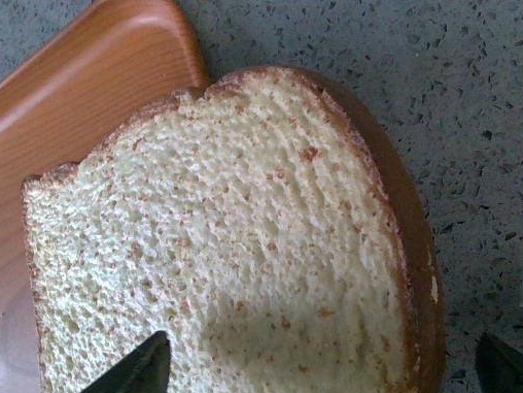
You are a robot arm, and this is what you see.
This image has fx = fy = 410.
What left-right shift would put the TCP in line with the brown wood-grain tray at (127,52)? Tell me briefly.
Answer:
7 centimeters to the left, approximately.
What left-right shift would put the TCP in line with the dome-edged brown bread slice? Tell me briefly.
Answer:
2 centimeters to the left, approximately.
How far must the jaws travel forward to reach the level of the brown wood-grain tray? Tell me briefly.
Answer:
10 centimeters.
What's the camera's distance to the dome-edged brown bread slice? Tell me briefly.
Answer:
Approximately 10 centimeters.
